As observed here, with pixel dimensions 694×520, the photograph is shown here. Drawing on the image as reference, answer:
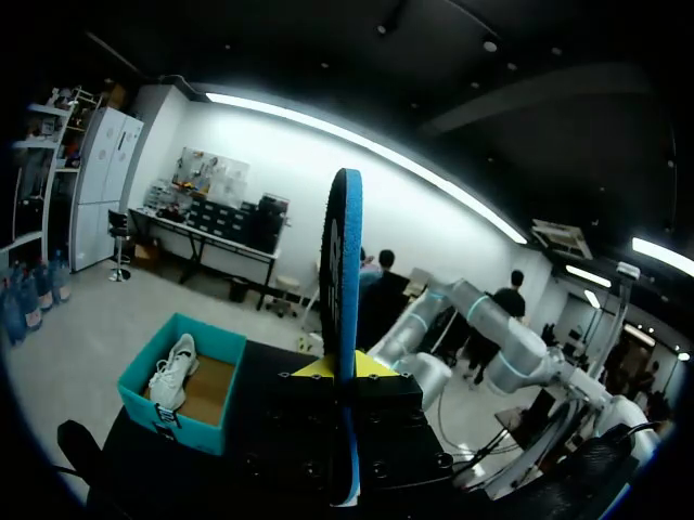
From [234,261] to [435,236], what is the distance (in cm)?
312.8

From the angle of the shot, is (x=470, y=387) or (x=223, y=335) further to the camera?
(x=470, y=387)

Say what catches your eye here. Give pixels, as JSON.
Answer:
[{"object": "insole", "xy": [344, 358]}]

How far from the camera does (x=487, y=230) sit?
3805 mm

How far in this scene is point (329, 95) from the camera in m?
2.396

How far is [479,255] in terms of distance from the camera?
386.3cm

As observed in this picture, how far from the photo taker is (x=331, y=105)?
244.6cm

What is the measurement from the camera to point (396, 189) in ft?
10.623

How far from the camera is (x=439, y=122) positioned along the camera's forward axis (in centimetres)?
217.1

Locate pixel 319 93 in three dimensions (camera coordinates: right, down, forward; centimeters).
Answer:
(-36.9, -224.9, 236.4)

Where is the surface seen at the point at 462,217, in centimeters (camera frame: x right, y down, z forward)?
(202.1, -85.1, 361.2)

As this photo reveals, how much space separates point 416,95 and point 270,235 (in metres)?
2.571

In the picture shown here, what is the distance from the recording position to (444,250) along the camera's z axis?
3.648m

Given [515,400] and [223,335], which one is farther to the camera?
[515,400]

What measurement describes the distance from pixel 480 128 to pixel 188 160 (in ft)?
13.493

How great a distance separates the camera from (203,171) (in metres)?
2.546

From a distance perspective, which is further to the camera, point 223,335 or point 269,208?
point 269,208

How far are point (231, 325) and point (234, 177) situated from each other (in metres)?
1.902
